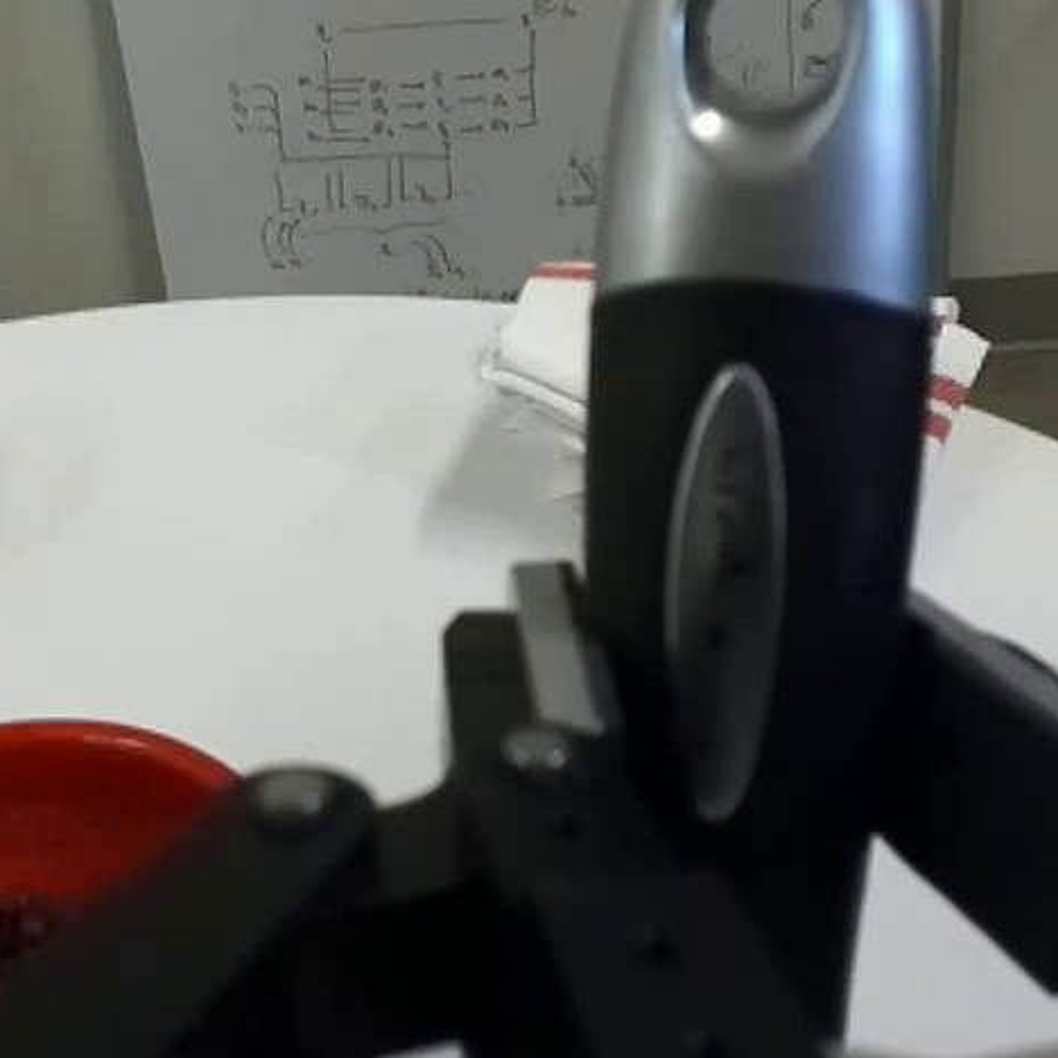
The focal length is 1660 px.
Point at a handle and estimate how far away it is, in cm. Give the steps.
Pixel: (765, 197)
Edges: (588, 442), (919, 466)
Span in pixels = √((919 - 588)² + (466 - 442)²) = 332 px
True span ≈ 2.9 cm
Distance = focal length × true span / span in pixels = 1660 × 2.9 / 332 = 14.5 cm
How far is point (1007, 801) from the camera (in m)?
0.137
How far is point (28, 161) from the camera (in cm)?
205.7
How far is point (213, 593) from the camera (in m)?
0.574
